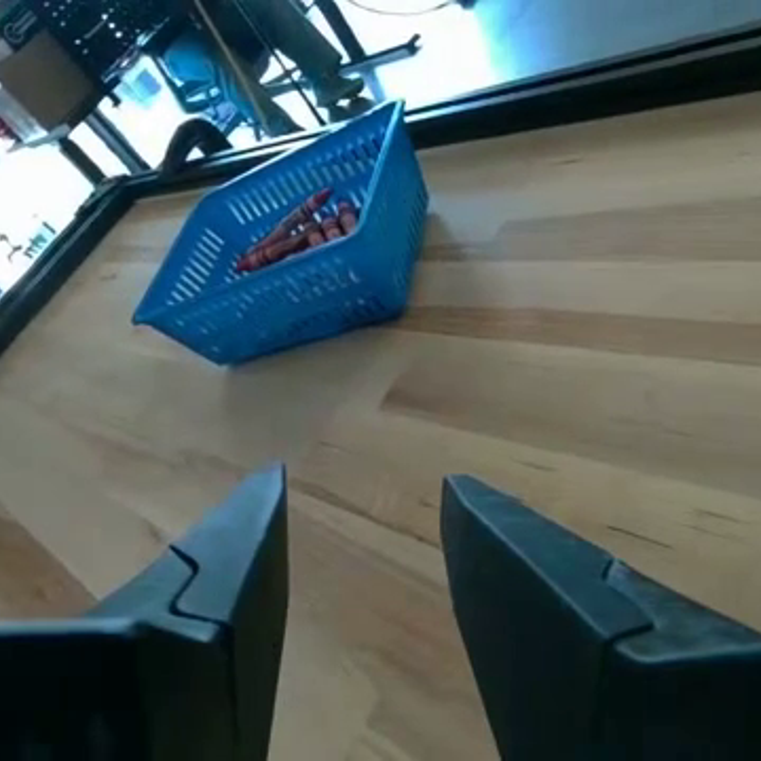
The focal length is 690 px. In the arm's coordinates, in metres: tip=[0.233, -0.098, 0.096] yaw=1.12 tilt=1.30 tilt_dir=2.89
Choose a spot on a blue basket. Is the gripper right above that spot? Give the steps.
Blue basket: pixel (265, 318)
Where the gripper would land: (623, 741)
Error right in the image ≈ -0.097 m
Error up in the image ≈ 0.216 m
Image right, in the arm's axes = (cos(yaw), sin(yaw)) = (cos(1.12), sin(1.12)) = (0.436, 0.900)
Image up, in the arm's axes = (-sin(yaw), cos(yaw)) = (-0.900, 0.436)
Move = error right × image right + error up × image up = -0.097 × (0.436, 0.900) + 0.216 × (-0.900, 0.436) = (-0.237, 0.007) m
Target = tip + move = (0.233, -0.098) + (-0.237, 0.007) = (-0.004, -0.091) m
Length of the move = √((-0.237)² + 0.007²) = 0.237 m
Lined up (within 0.02 m)? 0.237 ≥ 0.02, so no
